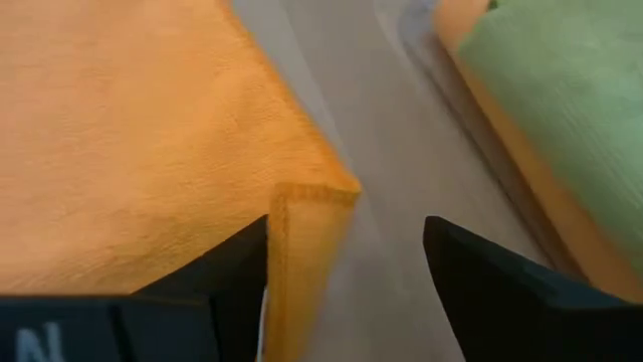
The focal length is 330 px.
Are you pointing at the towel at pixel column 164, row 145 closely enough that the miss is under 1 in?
no
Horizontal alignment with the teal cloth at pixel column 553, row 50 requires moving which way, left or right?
Pretty sure it's right.
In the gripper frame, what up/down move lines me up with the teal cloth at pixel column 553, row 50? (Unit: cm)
You'd move 5.9 cm up.
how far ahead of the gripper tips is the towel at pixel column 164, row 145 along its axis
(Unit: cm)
Around 2.3 cm forward.
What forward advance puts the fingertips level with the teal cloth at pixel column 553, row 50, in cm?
That'd be 3.1 cm.
